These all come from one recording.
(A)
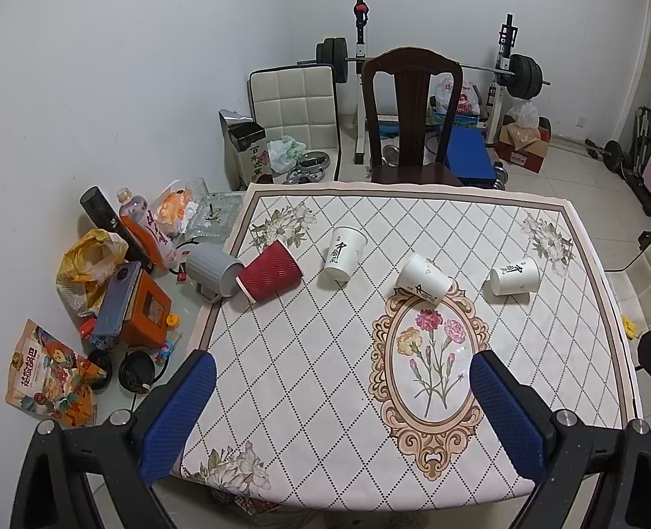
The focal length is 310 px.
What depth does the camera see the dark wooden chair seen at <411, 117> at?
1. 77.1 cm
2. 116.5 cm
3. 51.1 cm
2
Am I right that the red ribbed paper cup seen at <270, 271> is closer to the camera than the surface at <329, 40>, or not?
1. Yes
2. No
1
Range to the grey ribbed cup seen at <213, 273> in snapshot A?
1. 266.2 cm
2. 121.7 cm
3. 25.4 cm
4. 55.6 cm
4
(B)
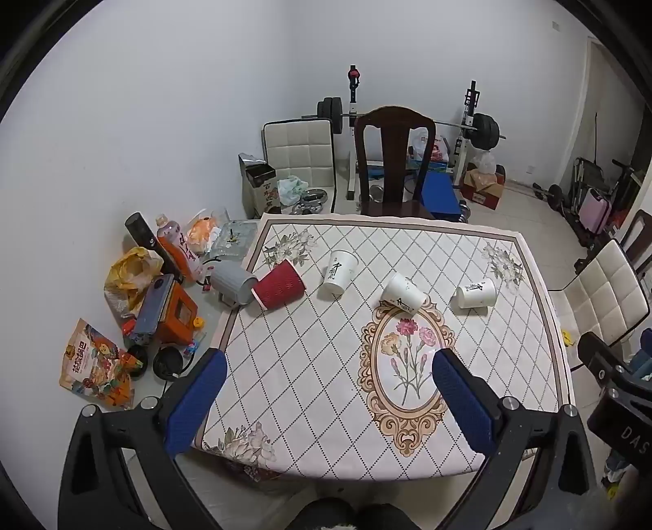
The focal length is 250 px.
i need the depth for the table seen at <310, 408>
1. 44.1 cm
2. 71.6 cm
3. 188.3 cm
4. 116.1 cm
1
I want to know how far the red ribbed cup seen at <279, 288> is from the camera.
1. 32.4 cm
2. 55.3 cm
2
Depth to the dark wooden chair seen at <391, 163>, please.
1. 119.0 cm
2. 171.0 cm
1
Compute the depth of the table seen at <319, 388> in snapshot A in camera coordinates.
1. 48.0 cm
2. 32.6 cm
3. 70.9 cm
1
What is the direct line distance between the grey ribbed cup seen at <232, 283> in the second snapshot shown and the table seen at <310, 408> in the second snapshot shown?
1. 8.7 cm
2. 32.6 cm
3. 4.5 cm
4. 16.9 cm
2
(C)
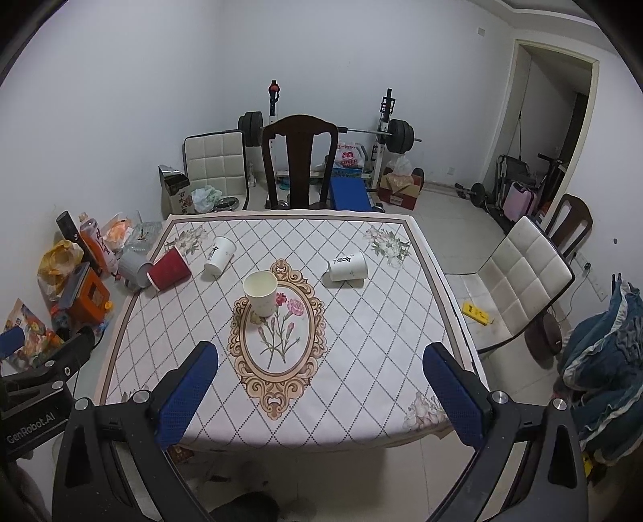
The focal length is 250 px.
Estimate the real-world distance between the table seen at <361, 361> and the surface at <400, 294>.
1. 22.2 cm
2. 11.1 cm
1
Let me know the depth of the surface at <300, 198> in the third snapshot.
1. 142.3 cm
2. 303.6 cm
1
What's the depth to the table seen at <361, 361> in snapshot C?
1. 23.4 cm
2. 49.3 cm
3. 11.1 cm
2
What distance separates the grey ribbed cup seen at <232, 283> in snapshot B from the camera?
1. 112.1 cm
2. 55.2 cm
2
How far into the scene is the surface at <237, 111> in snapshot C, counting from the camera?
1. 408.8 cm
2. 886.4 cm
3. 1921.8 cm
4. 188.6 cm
4
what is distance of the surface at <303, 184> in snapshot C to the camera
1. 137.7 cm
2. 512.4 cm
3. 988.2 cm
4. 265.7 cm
1
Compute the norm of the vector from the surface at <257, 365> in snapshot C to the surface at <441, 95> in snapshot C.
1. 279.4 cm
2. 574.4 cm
1
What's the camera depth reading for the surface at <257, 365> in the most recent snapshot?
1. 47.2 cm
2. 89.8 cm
1
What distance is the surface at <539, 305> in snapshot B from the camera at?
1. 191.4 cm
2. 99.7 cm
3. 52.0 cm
3
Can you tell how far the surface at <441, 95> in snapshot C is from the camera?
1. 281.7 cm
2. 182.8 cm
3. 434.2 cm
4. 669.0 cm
2
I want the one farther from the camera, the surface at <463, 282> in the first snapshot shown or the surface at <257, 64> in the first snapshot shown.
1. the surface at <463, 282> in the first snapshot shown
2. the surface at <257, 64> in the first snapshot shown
2
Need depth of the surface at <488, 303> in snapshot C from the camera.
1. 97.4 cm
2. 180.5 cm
1
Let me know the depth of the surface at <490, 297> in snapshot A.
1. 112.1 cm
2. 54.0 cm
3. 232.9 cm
2
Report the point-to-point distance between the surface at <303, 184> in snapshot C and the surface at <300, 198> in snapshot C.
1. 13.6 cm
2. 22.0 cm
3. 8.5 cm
3
